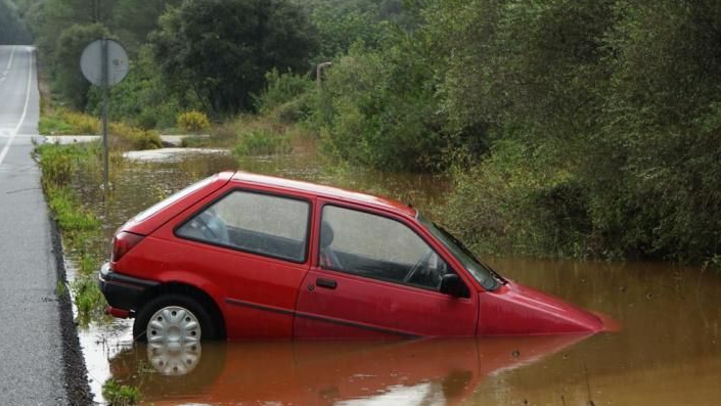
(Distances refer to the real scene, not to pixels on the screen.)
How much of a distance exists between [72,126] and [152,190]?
104 ft

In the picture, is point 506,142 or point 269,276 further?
point 506,142

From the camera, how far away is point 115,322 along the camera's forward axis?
35.3 feet

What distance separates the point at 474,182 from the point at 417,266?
837cm

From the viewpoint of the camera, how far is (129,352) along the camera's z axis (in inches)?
378

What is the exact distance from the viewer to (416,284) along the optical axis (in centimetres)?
999

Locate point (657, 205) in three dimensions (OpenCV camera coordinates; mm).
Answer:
(3385, 23, 14556)

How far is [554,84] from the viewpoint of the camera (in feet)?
50.1

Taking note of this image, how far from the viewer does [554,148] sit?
15.7 metres

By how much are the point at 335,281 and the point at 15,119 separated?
57775 mm

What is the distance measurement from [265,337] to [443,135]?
18533 mm

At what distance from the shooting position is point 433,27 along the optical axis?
19476 millimetres

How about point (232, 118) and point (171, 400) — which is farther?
point (232, 118)

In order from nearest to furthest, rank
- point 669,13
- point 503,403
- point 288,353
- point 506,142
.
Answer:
1. point 503,403
2. point 288,353
3. point 669,13
4. point 506,142

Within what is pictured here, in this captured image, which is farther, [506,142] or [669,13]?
[506,142]

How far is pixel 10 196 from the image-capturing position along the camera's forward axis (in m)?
21.4

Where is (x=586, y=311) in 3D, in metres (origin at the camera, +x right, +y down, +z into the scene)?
(2.00, 0.96, 11.29)

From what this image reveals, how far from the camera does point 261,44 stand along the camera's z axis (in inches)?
2482

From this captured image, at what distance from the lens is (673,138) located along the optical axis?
1286 cm

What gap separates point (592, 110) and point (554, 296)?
9.47ft

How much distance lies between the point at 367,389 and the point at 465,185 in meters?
9.39

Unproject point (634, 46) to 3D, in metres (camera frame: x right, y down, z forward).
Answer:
(2.84, -1.62, 13.26)

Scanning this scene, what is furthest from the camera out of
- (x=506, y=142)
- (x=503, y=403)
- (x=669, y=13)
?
(x=506, y=142)
